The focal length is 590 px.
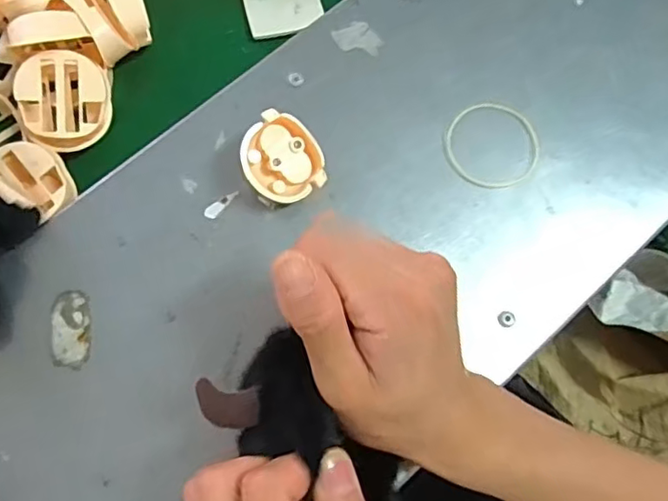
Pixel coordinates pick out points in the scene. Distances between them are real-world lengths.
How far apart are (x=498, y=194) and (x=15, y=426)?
302mm

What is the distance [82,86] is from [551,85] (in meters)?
0.293

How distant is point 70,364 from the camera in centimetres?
31.1

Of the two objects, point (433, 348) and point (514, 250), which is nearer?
point (433, 348)

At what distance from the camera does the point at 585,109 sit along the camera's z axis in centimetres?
38.7

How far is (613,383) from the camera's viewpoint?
68.1 cm

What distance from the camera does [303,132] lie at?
1.122ft

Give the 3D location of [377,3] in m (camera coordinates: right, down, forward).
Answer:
(0.028, -0.163, 0.392)

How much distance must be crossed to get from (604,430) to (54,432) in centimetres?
58.5

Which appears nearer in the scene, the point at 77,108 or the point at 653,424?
the point at 77,108

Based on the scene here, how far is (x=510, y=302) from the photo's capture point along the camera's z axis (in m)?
0.353

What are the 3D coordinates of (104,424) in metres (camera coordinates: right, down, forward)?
(-0.123, 0.093, 0.308)

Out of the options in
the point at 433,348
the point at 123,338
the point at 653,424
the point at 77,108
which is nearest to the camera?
the point at 433,348

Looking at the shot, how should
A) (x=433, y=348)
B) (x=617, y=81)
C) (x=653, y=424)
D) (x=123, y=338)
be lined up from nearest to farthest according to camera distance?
(x=433, y=348), (x=123, y=338), (x=617, y=81), (x=653, y=424)

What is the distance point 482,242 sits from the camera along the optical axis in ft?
1.169

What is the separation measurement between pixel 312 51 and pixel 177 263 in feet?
0.531

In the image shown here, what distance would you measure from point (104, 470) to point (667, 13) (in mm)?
442

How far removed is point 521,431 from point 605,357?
1.556 ft

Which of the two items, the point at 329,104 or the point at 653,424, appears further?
the point at 653,424

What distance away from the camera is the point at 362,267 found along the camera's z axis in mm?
241

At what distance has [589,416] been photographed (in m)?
0.690

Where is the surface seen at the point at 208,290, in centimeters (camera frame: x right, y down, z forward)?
(-7.2, 2.3, 33.3)

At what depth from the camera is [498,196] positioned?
36.6 cm
